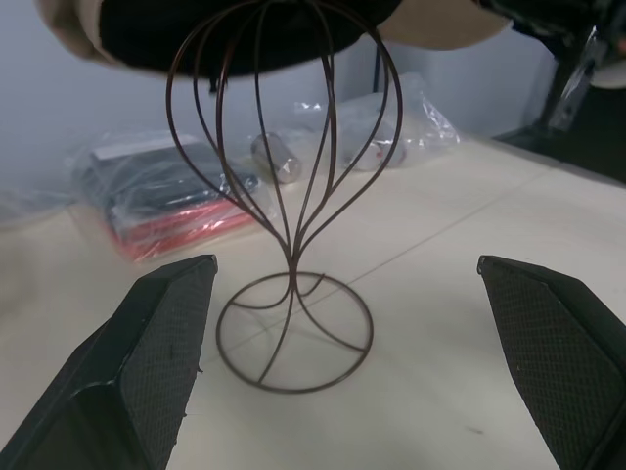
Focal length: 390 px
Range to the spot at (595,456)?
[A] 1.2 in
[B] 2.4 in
[B] 2.4 in
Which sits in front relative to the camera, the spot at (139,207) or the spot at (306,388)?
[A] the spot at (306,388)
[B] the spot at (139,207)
[A] the spot at (306,388)
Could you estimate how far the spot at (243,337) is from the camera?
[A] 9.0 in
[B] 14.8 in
[B] 14.8 in
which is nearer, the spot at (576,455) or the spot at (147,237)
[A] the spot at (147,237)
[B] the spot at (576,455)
[B] the spot at (576,455)
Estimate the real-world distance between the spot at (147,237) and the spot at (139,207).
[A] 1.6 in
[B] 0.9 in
[A] 1.6 in
